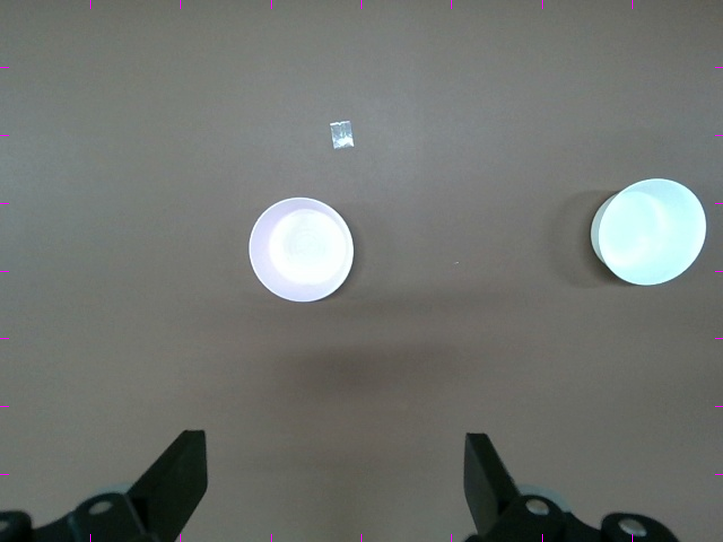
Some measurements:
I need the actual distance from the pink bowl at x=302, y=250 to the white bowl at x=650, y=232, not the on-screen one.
16.5 inches
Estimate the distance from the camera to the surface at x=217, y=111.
20.4 inches
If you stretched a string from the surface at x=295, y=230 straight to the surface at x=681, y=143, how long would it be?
18.5 inches
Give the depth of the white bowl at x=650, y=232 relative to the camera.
20.5 inches
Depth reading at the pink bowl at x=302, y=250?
21.3 inches
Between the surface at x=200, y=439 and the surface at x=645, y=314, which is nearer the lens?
The surface at x=200, y=439
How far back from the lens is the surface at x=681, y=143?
20.1 inches
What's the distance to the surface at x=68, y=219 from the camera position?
21.4 inches
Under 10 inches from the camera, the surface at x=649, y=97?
No
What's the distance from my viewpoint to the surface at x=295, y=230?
21.2 inches
